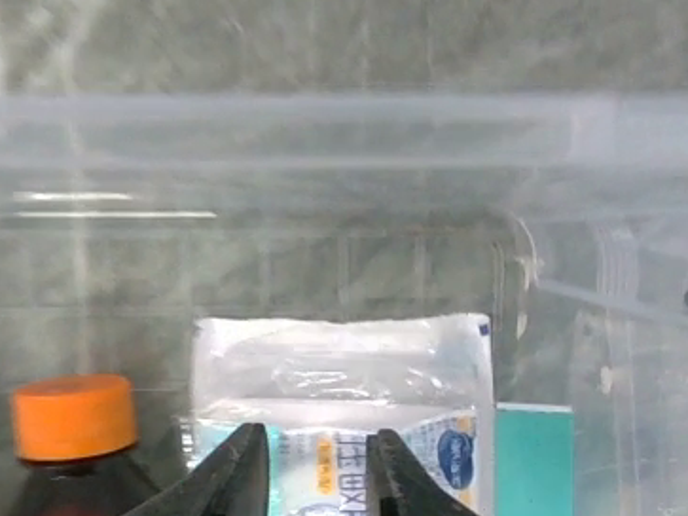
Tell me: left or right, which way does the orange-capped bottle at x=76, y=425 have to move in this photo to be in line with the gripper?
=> right
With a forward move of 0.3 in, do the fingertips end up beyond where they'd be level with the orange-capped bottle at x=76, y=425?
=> No
